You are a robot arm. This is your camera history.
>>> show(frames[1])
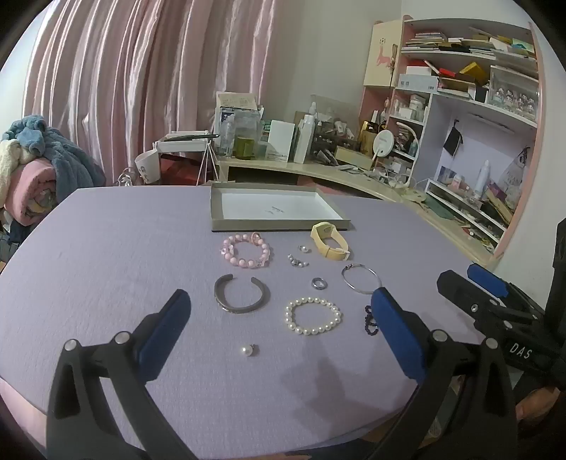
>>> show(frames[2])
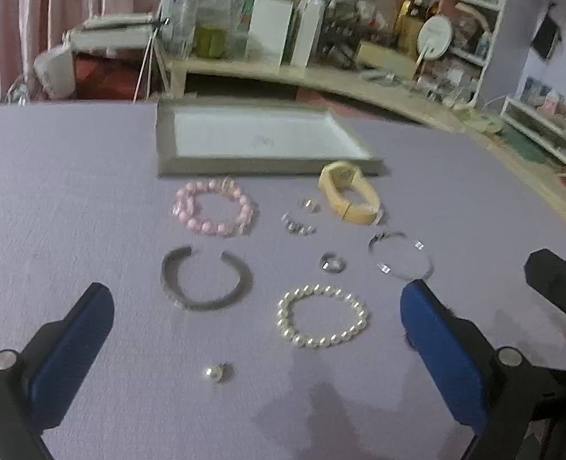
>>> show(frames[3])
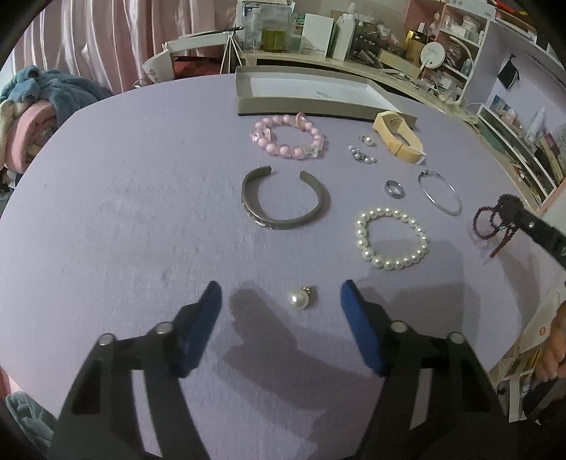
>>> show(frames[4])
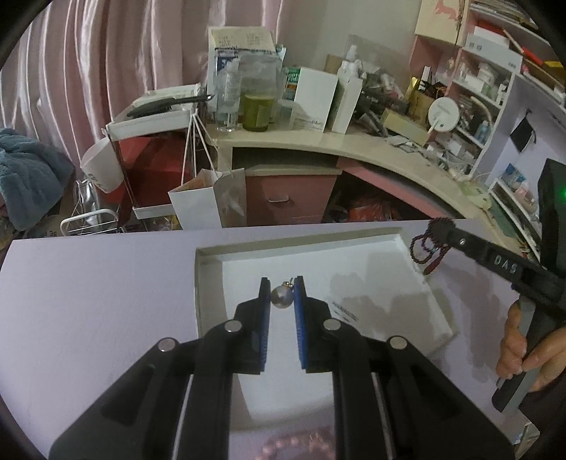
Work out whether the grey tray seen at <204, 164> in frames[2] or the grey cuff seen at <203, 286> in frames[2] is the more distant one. The grey tray
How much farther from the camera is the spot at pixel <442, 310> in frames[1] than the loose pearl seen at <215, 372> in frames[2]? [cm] 8.3 centimetres
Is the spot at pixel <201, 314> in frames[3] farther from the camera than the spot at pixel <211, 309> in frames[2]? No
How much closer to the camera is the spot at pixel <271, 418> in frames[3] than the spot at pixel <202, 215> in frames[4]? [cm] 40.8 centimetres
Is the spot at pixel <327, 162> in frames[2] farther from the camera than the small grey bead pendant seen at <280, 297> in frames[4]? Yes
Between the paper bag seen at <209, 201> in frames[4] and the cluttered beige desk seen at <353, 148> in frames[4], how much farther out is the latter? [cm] 10.4 centimetres
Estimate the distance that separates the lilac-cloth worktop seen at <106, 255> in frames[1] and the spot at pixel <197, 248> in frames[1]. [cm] 16.6 centimetres
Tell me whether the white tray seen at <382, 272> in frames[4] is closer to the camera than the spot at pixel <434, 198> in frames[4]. Yes
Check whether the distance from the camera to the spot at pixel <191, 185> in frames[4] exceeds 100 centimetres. No
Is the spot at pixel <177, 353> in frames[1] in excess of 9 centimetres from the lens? Yes
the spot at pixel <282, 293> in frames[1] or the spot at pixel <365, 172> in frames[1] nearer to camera The spot at pixel <282, 293> in frames[1]
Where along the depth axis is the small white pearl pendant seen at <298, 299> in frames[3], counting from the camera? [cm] 12.6 centimetres
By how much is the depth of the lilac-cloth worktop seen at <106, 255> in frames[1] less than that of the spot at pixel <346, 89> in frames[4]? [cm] 25.4 centimetres
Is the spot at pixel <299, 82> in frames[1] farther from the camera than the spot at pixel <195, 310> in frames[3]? Yes
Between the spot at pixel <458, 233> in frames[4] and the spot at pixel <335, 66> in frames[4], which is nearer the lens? The spot at pixel <458, 233> in frames[4]
